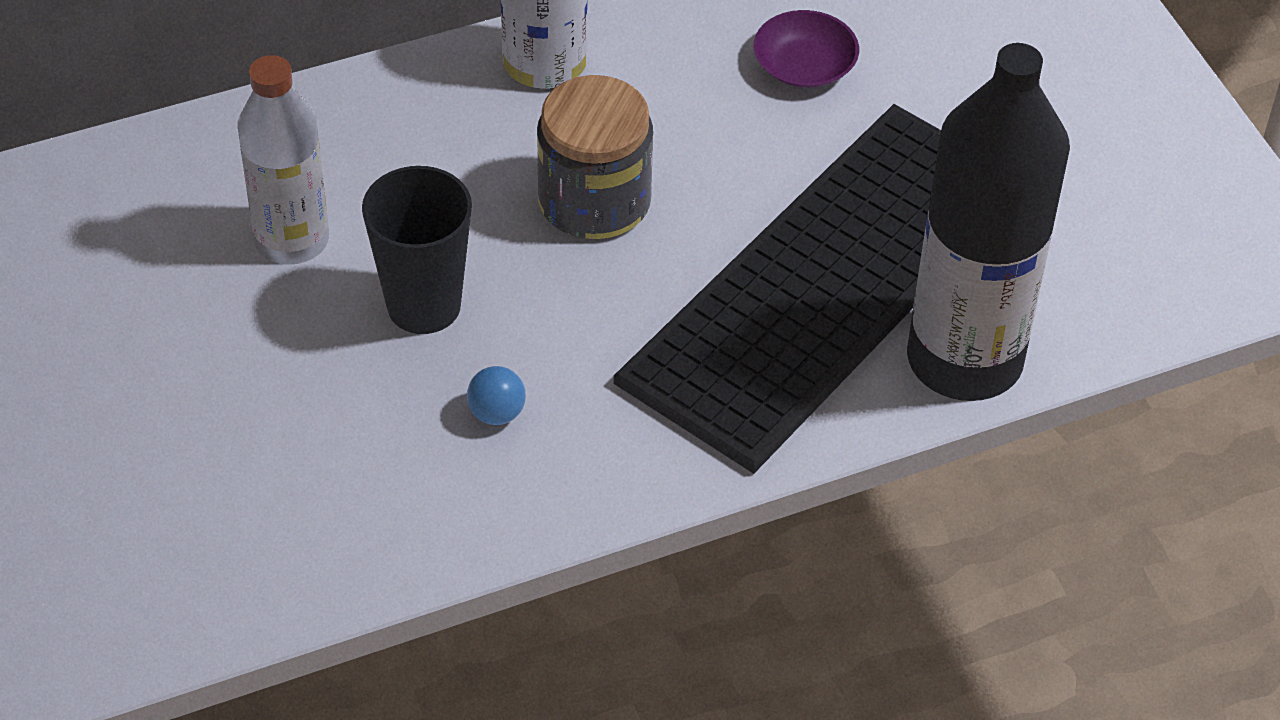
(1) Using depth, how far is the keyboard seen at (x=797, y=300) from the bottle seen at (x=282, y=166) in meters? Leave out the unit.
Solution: 0.40
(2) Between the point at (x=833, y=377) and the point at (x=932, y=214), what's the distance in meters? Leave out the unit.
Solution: 0.17
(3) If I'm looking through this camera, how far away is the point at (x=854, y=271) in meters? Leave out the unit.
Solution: 2.01
